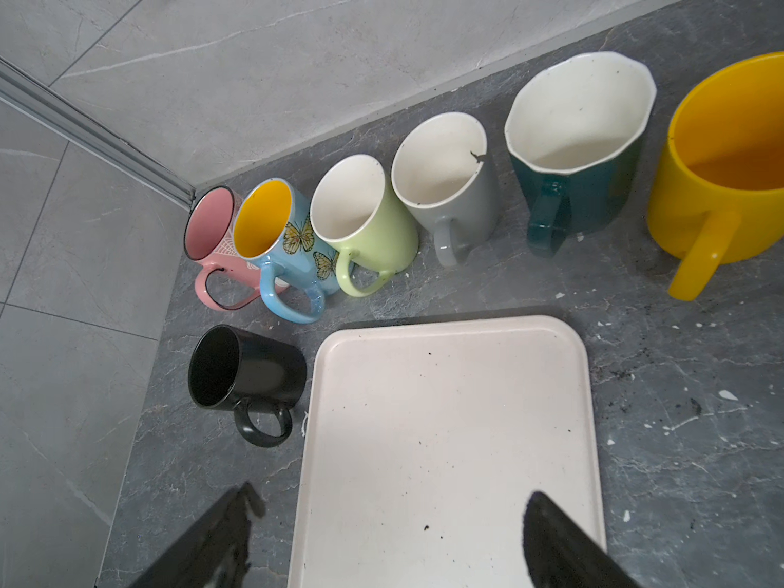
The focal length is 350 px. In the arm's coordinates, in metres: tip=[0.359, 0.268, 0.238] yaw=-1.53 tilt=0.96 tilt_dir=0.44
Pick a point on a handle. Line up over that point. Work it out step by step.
Handle: pixel (703, 258)
Where the gripper would land: (517, 472)
Gap right in the picture: about 0.127 m
Gap up in the picture: about 0.107 m
Picture right, in the arm's axes = (cos(yaw), sin(yaw)) = (cos(-1.53), sin(-1.53)) = (0.041, -0.999)
Picture up, in the arm's axes = (-sin(yaw), cos(yaw)) = (0.999, 0.041)
Move = gap right * picture right + gap up * picture up = 0.127 * (0.041, -0.999) + 0.107 * (0.999, 0.041) = (0.112, -0.122) m
Goal = tip + move = (0.359, 0.268) + (0.112, -0.122) = (0.471, 0.146) m
Distance to move = sqrt(0.112^2 + (-0.122)^2) = 0.166 m
Lined up already (within 0.02 m)? 0.166 >= 0.02, so no
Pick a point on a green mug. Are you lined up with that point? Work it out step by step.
Green mug: pixel (364, 236)
Where the gripper would land: (517, 472)
Gap right in the picture: about -0.087 m
Gap up in the picture: about 0.178 m
Picture right, in the arm's axes = (cos(yaw), sin(yaw)) = (cos(-1.53), sin(-1.53)) = (0.041, -0.999)
Picture up, in the arm's axes = (-sin(yaw), cos(yaw)) = (0.999, 0.041)
Move = gap right * picture right + gap up * picture up = -0.087 * (0.041, -0.999) + 0.178 * (0.999, 0.041) = (0.174, 0.094) m
Goal = tip + move = (0.359, 0.268) + (0.174, 0.094) = (0.533, 0.362) m
Distance to move = sqrt(0.174^2 + 0.094^2) = 0.198 m
Lined up (within 0.02 m)? 0.198 >= 0.02, so no
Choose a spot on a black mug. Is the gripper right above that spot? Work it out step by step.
Black mug: pixel (245, 368)
Where the gripper would land: (517, 472)
Gap right in the picture: about -0.226 m
Gap up in the picture: about 0.086 m
Picture right, in the arm's axes = (cos(yaw), sin(yaw)) = (cos(-1.53), sin(-1.53)) = (0.041, -0.999)
Picture up, in the arm's axes = (-sin(yaw), cos(yaw)) = (0.999, 0.041)
Move = gap right * picture right + gap up * picture up = -0.226 * (0.041, -0.999) + 0.086 * (0.999, 0.041) = (0.077, 0.229) m
Goal = tip + move = (0.359, 0.268) + (0.077, 0.229) = (0.436, 0.497) m
Distance to move = sqrt(0.077^2 + 0.229^2) = 0.242 m
Lined up (within 0.02 m)? 0.242 >= 0.02, so no
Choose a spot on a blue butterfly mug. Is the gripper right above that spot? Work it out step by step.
Blue butterfly mug: pixel (262, 229)
Where the gripper would land: (517, 472)
Gap right in the picture: about -0.225 m
Gap up in the picture: about 0.232 m
Picture right, in the arm's axes = (cos(yaw), sin(yaw)) = (cos(-1.53), sin(-1.53)) = (0.041, -0.999)
Picture up, in the arm's axes = (-sin(yaw), cos(yaw)) = (0.999, 0.041)
Move = gap right * picture right + gap up * picture up = -0.225 * (0.041, -0.999) + 0.232 * (0.999, 0.041) = (0.223, 0.234) m
Goal = tip + move = (0.359, 0.268) + (0.223, 0.234) = (0.582, 0.502) m
Distance to move = sqrt(0.223^2 + 0.234^2) = 0.323 m
Lined up (within 0.02 m)? 0.323 >= 0.02, so no
